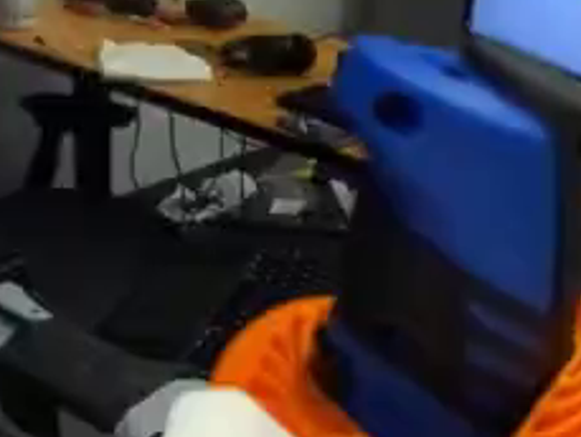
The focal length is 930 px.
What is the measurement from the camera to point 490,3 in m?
1.78

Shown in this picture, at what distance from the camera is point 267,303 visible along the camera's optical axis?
96.5 centimetres

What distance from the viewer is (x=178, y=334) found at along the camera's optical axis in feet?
3.03

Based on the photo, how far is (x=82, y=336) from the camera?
503 mm

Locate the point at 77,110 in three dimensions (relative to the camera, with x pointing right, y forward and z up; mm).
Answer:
(-457, 2120, 235)

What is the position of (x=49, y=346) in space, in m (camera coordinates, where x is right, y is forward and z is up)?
(-0.122, 0.498, -0.066)

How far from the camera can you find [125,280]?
1804 millimetres

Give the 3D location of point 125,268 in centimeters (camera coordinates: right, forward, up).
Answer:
(-31.2, 185.0, -9.6)

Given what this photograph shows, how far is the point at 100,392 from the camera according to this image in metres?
0.47

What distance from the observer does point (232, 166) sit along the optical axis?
11.217 ft

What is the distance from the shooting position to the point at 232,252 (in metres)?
1.05

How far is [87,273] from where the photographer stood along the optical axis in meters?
1.82
